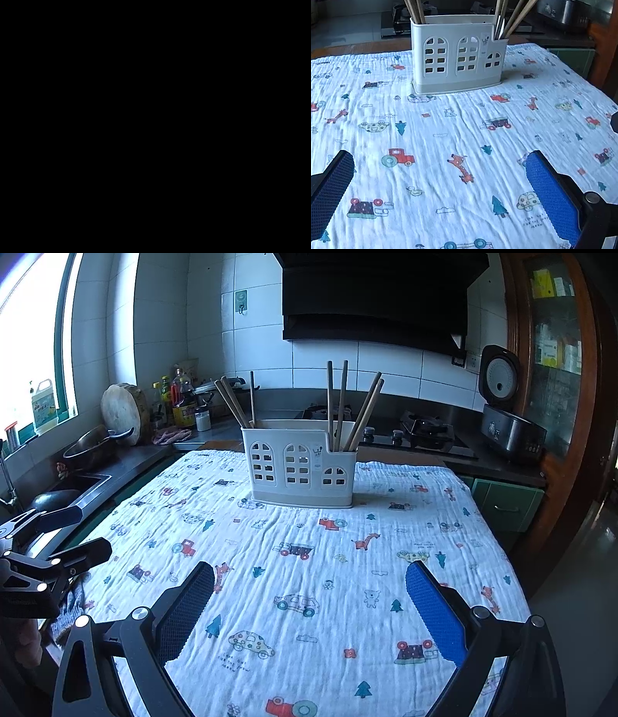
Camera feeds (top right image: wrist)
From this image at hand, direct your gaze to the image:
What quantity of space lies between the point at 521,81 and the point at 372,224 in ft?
1.422

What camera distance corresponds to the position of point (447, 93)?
1.396 ft

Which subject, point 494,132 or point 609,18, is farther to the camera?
point 609,18

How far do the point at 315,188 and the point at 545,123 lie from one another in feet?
1.237

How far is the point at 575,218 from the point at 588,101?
47.4cm

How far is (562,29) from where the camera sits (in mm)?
989

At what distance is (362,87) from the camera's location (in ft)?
1.350

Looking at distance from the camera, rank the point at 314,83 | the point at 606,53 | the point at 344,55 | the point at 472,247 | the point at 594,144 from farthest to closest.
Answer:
the point at 606,53 → the point at 344,55 → the point at 314,83 → the point at 594,144 → the point at 472,247

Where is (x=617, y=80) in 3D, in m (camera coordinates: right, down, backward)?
(0.995, -0.235, -1.101)

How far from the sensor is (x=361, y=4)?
910mm

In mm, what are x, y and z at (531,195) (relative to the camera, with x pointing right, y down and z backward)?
(89, 96, -266)

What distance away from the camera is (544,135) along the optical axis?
35.6 centimetres

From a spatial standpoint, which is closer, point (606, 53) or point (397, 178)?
point (397, 178)

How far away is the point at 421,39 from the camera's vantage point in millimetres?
339

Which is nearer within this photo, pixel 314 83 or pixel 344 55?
pixel 314 83

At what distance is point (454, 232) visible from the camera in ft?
0.729

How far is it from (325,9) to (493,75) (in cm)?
102.0

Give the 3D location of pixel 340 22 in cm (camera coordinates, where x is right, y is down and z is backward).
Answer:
(-59.0, -47.4, -81.1)

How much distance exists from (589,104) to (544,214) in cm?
31.4

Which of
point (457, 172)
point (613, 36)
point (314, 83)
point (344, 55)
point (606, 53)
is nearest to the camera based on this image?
point (457, 172)

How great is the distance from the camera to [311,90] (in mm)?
380

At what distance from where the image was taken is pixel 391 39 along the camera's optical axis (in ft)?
2.225

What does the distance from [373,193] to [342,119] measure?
163mm
